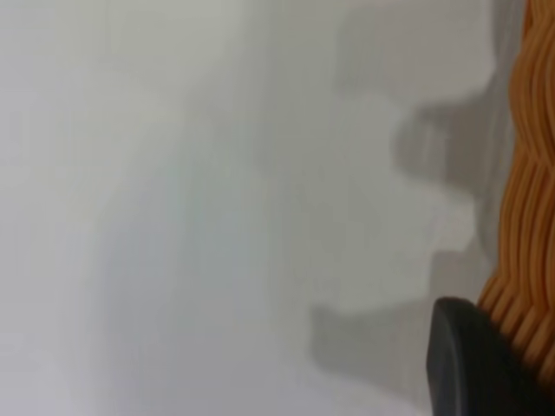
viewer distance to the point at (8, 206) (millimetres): 247
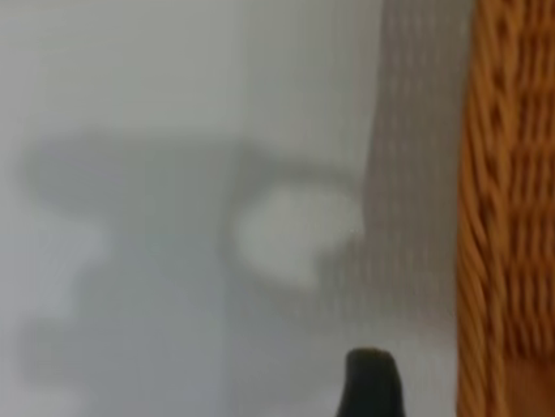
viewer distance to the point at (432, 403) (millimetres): 335
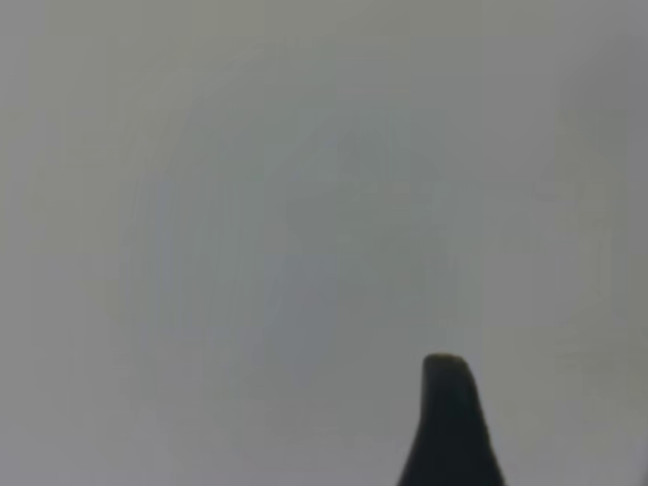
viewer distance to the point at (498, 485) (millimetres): 84
